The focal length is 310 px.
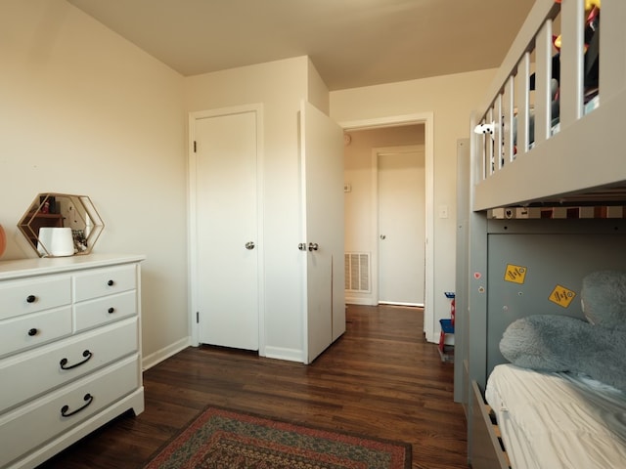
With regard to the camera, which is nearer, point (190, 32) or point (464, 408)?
point (464, 408)

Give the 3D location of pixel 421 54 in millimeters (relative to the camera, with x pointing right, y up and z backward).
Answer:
(831, 1387, -2367)

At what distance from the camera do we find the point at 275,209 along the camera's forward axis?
2.46 metres

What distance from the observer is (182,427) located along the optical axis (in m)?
1.63

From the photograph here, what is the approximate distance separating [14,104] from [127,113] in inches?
26.1

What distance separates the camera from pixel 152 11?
1859mm

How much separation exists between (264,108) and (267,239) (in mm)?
1056

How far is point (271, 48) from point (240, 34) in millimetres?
256

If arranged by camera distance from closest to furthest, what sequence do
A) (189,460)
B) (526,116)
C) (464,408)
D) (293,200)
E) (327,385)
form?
1. (526,116)
2. (189,460)
3. (464,408)
4. (327,385)
5. (293,200)

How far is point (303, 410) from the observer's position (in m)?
1.76

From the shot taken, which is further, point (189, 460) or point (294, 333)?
point (294, 333)

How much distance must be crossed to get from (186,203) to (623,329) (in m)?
2.80

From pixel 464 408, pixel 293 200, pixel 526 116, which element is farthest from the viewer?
pixel 293 200

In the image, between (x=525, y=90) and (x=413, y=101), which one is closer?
(x=525, y=90)

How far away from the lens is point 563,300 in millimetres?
1277

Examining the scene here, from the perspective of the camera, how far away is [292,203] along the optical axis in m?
2.41

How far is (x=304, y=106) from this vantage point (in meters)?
2.22

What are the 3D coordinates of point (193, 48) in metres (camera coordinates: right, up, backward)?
(-0.88, 1.37, -2.27)

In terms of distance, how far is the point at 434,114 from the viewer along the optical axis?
2.75 m

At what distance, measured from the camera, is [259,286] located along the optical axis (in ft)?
8.27

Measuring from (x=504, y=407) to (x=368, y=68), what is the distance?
2.52 m

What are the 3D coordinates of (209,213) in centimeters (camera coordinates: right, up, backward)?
(-89, 18, -264)

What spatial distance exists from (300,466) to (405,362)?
1283 millimetres
